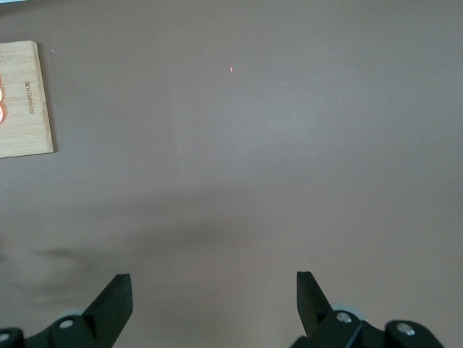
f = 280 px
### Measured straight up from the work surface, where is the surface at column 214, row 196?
roughly 0.0 cm

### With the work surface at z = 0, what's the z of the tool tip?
roughly 46.6 cm

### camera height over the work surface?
roughly 62.3 cm

